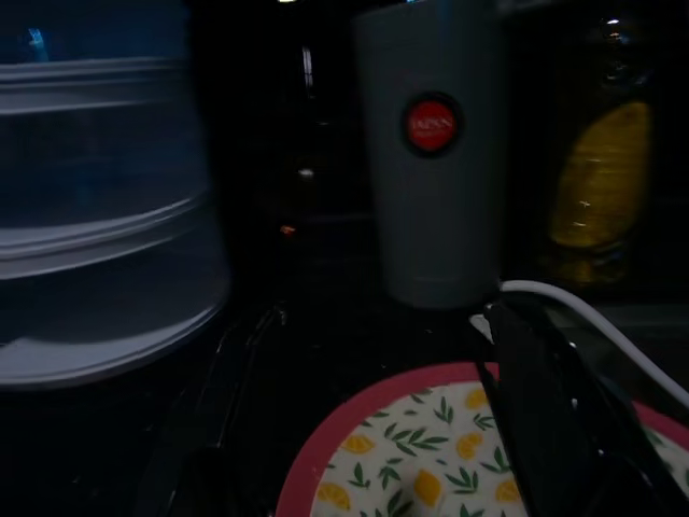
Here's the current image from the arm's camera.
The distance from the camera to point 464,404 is twenty-six centimetres.
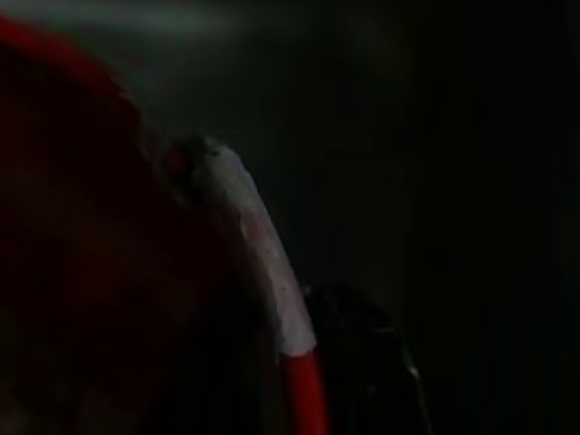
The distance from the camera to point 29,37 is nine centimetres.
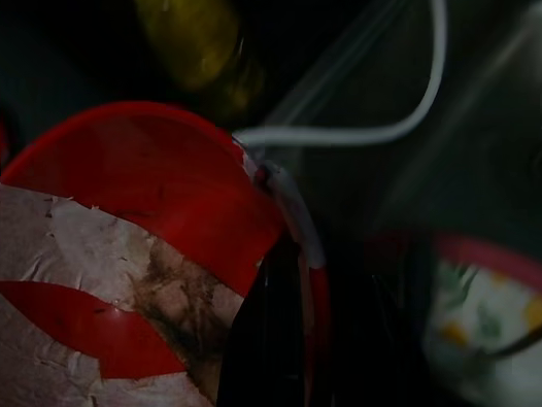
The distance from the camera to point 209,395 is thirteen centimetres.
